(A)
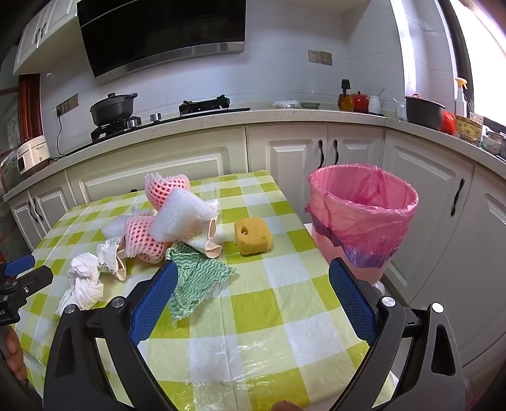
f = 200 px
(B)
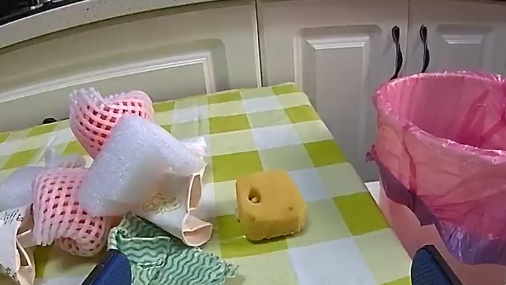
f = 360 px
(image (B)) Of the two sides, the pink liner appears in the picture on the right.
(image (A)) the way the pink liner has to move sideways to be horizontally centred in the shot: left.
